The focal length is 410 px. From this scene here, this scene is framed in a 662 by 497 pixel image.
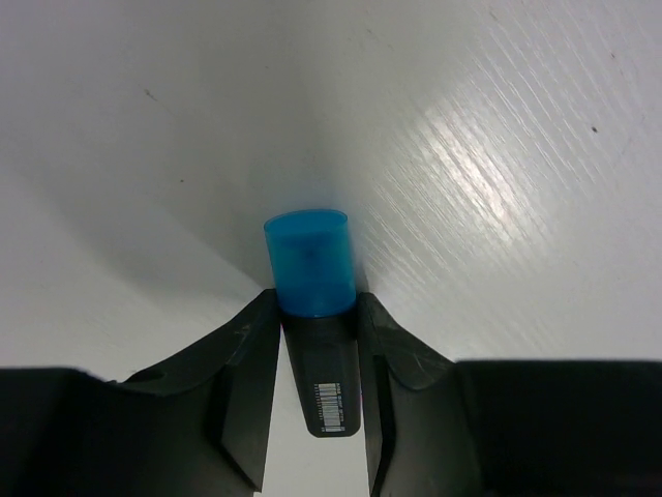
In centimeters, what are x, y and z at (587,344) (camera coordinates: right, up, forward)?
(10.2, -3.6, 16.0)

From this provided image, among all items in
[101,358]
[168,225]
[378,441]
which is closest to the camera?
[378,441]

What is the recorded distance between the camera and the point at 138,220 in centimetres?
13.7

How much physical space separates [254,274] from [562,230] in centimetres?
10.7

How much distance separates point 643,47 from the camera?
106 mm

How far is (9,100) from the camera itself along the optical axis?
11.8cm

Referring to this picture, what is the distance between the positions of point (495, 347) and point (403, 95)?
0.11 meters

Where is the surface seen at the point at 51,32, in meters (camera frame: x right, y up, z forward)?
(-0.077, 0.060, 0.108)

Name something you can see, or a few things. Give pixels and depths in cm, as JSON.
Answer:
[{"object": "light-blue cap", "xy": [308, 271], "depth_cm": 12.4}]

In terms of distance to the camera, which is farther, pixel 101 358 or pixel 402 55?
pixel 101 358

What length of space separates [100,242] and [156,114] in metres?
0.05

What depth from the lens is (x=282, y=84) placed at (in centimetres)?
11.3

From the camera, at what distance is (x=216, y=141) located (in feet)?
0.40

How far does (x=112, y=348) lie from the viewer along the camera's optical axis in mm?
169

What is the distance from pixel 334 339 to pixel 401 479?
65 millimetres

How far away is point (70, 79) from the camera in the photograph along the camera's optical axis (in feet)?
0.38

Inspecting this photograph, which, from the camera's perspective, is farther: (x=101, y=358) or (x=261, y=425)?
(x=101, y=358)

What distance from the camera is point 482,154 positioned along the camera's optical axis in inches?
4.80
